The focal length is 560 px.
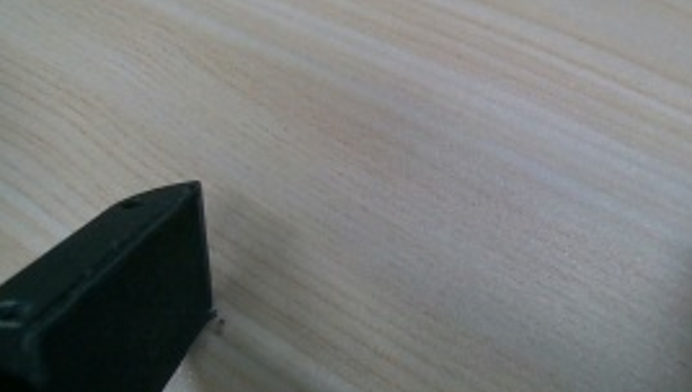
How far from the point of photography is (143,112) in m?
0.127

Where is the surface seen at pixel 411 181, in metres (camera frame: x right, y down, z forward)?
(0.013, -0.003, 0.113)

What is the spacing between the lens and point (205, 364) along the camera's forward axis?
0.106 meters

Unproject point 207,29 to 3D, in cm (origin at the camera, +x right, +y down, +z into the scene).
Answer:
(-3.1, -3.9, 13.2)

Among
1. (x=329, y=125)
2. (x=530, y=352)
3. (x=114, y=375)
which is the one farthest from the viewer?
(x=329, y=125)

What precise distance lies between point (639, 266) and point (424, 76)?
0.059 m

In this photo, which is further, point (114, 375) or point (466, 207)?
point (466, 207)

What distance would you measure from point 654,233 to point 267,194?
0.077 metres

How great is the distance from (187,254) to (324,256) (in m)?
0.034

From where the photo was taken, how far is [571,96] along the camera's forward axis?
11.4 centimetres

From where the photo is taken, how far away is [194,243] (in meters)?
0.083

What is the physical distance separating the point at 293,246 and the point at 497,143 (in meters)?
0.046

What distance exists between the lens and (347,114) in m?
0.120

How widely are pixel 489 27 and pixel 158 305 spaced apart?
90mm

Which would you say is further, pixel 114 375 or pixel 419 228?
pixel 419 228

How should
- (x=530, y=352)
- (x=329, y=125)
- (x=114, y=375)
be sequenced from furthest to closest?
(x=329, y=125)
(x=530, y=352)
(x=114, y=375)

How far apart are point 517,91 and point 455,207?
1.18 inches

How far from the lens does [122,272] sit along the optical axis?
2.66 inches

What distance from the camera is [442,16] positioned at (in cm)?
12.6

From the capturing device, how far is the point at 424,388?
0.100 m

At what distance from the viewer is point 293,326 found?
0.107m

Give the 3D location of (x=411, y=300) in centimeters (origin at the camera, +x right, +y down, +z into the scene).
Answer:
(1.3, 1.9, 10.5)
